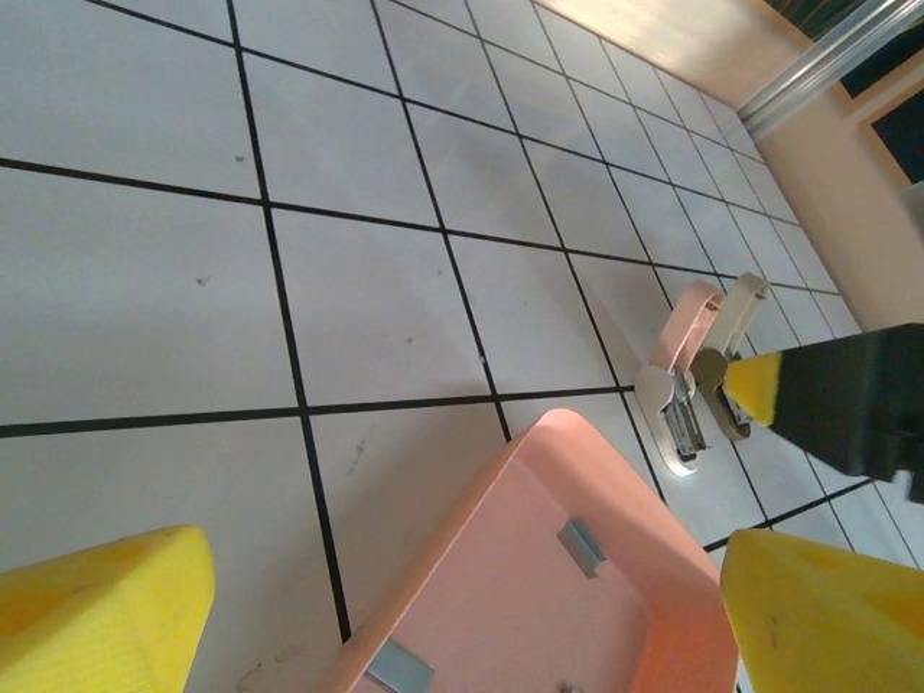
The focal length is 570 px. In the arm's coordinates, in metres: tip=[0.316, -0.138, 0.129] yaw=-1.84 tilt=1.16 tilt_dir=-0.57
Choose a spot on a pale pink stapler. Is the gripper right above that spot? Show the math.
Pale pink stapler: pixel (666, 386)
Spot straight below the gripper: (248, 640)
Offset right in the picture ~ 0.207 m
Offset up in the picture ~ 0.148 m
Picture right, in the arm's axes = (cos(yaw), sin(yaw)) = (cos(-1.84), sin(-1.84)) = (-0.266, -0.964)
Picture up, in the arm's axes = (-sin(yaw), cos(yaw)) = (0.964, -0.266)
Move = offset right * picture right + offset up * picture up = 0.207 * (-0.266, -0.964) + 0.148 * (0.964, -0.266) = (0.088, -0.239) m
New position = tip + move = (0.316, -0.138) + (0.088, -0.239) = (0.404, -0.377) m
Distance to move = sqrt(0.088**2 + (-0.239)**2) = 0.255 m
Lined up (within 0.02 m)? 0.255 >= 0.02, so no
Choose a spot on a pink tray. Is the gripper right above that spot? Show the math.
Pink tray: pixel (495, 605)
Spot straight below the gripper: (248, 640)
Offset right in the picture ~ 0.095 m
Offset up in the picture ~ 0.020 m
Picture right, in the arm's axes = (cos(yaw), sin(yaw)) = (cos(-1.84), sin(-1.84)) = (-0.266, -0.964)
Picture up, in the arm's axes = (-sin(yaw), cos(yaw)) = (0.964, -0.266)
Move = offset right * picture right + offset up * picture up = 0.095 * (-0.266, -0.964) + 0.020 * (0.964, -0.266) = (-0.006, -0.097) m
New position = tip + move = (0.316, -0.138) + (-0.006, -0.097) = (0.310, -0.235) m
Distance to move = sqrt((-0.006)**2 + (-0.097)**2) = 0.097 m
Lined up (within 0.02 m)? 0.097 >= 0.02, so no
